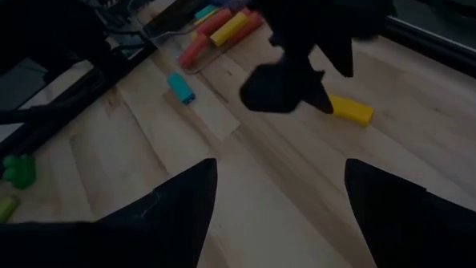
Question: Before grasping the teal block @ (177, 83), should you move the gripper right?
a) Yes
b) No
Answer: b

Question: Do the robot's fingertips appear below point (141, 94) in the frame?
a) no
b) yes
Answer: b

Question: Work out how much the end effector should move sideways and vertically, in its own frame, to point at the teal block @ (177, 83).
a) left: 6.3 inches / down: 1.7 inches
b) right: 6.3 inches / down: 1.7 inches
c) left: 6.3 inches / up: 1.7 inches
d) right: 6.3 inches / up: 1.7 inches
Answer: a

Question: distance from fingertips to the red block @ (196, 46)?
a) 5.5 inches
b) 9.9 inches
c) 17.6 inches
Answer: c

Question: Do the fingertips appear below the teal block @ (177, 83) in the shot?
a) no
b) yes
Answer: b

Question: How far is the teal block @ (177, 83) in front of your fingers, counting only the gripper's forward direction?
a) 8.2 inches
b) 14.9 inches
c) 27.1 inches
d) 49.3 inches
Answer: b

